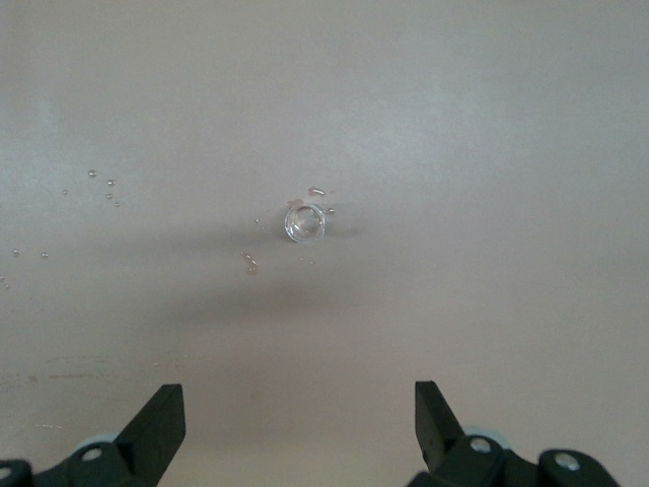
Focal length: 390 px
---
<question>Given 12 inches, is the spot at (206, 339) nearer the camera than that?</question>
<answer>nope</answer>
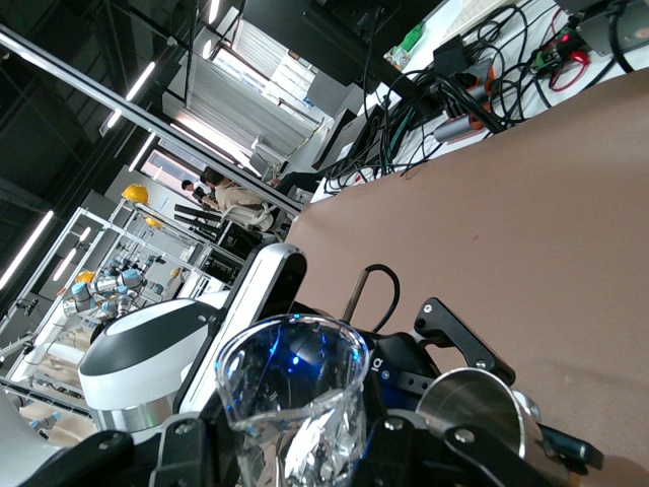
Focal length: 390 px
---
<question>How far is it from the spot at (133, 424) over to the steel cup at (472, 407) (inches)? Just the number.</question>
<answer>9.4</answer>
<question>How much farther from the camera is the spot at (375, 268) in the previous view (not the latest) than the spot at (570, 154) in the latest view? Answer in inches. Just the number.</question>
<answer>5.7</answer>
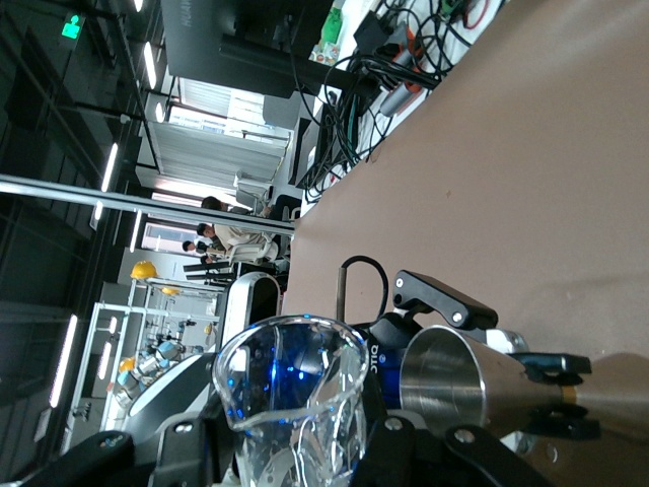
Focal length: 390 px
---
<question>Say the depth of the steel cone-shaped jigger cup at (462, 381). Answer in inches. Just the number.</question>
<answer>6.4</answer>
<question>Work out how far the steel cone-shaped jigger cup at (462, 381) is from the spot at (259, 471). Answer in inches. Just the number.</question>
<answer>3.4</answer>
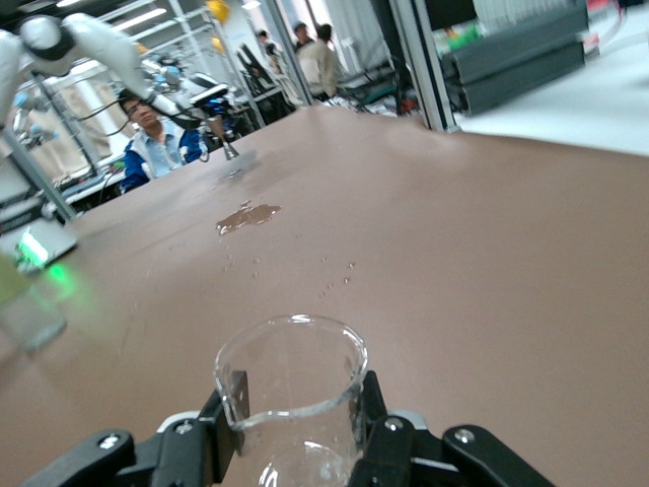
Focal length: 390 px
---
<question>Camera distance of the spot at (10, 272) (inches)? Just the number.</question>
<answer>22.6</answer>
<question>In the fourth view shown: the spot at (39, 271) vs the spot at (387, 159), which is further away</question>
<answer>spot at (39, 271)</answer>
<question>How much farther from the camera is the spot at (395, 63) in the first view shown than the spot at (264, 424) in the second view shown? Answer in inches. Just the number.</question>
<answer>15.8</answer>
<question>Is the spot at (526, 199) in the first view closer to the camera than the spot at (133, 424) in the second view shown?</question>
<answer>nope</answer>
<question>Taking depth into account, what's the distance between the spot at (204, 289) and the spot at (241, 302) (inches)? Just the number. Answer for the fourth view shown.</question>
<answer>4.1</answer>
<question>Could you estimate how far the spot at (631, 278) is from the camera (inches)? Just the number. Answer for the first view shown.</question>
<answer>22.0</answer>
